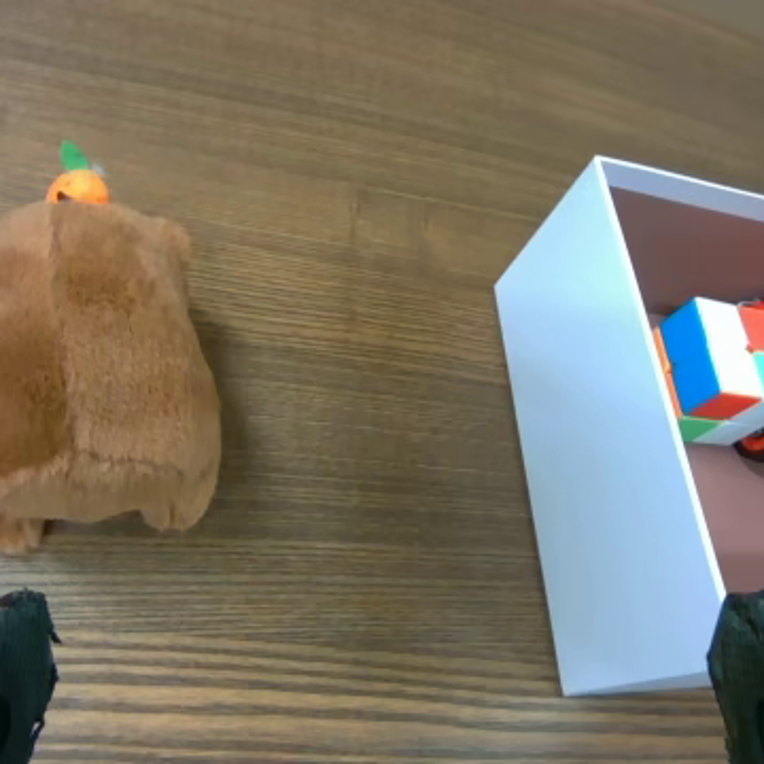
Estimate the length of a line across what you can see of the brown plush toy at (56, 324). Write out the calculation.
Physical size ≈ 9.1 cm
Edges: (38, 205), (86, 522)
Apparent size = √((86 - 38)² + (522 - 205)²) = 321 px
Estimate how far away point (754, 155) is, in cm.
48.7
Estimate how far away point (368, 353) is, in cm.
30.2
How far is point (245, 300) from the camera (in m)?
0.294
